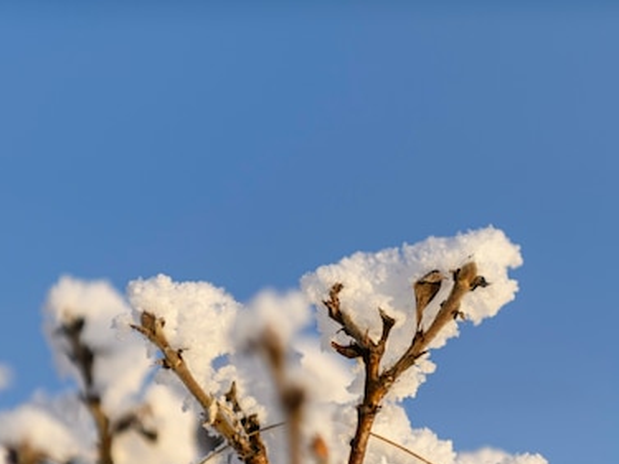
Straight-line distance, the snowy plant tip at pixel (416,284) to the bare branch fork at pixel (378,347) (mm)?
~13 millimetres
Need depth of the snowy plant tip at pixel (416,284) from the camera. (Unit: mm)
~210 millimetres
Say how far the spot at (413,307) is from the spot at (429,324). (Unit: mm)
~5 millimetres
What depth does the camera see the bare branch fork at pixel (378,347) at (mm)?
~213 millimetres
Is the spot at (413,307) further away from the camera than the spot at (78,350)? (yes/no)
no
